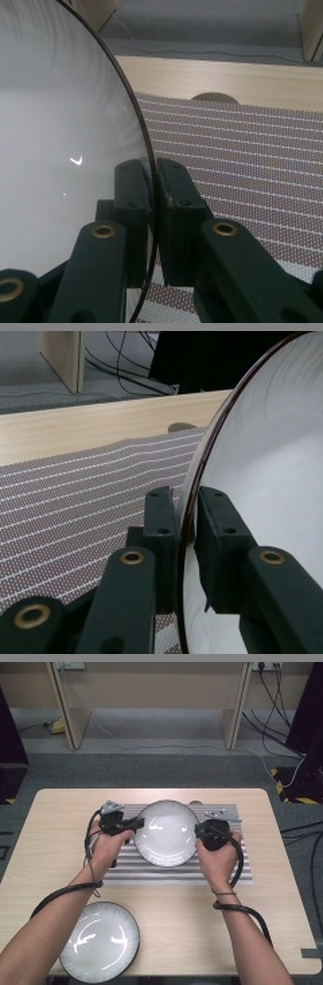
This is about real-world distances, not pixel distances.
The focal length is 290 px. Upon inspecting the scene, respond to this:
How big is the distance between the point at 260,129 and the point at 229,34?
1669mm

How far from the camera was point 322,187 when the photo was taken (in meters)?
0.236

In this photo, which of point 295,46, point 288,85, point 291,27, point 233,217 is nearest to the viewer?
point 233,217

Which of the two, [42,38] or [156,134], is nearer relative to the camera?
[42,38]

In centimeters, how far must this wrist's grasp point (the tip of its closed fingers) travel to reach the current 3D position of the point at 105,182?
2.7

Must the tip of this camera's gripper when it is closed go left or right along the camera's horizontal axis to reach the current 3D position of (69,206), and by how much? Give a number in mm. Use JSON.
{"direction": "left", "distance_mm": 40}

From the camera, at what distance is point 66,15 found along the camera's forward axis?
0.101 metres

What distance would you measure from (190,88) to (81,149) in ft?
0.697

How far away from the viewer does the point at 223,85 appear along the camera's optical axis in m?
0.324

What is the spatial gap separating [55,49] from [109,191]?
0.213 feet

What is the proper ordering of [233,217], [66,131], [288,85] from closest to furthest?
[66,131]
[233,217]
[288,85]

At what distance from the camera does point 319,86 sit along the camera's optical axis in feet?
1.047

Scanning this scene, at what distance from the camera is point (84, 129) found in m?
0.131

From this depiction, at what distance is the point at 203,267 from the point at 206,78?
289mm

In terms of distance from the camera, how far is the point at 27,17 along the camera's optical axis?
0.354 ft

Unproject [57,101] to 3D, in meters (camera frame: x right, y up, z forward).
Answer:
(-0.049, 0.028, 0.131)

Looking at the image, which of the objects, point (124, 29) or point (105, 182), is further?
point (124, 29)

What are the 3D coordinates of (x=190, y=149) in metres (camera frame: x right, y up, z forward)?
(0.024, 0.010, 0.262)

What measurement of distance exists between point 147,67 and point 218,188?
188mm

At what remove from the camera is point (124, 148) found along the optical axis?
0.121 m

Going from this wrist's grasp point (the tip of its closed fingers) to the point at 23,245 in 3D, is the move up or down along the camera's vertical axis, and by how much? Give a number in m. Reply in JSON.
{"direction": "down", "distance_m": 0.040}

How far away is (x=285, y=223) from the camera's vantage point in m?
0.216

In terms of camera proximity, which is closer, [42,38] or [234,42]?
[42,38]

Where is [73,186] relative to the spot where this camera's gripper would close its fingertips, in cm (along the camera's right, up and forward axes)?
(-3.7, -0.6, 3.1)

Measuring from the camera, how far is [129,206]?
2.99 inches

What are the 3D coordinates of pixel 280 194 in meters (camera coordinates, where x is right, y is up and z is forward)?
(0.087, -0.025, 0.232)

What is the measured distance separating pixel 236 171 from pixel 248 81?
12.9 cm
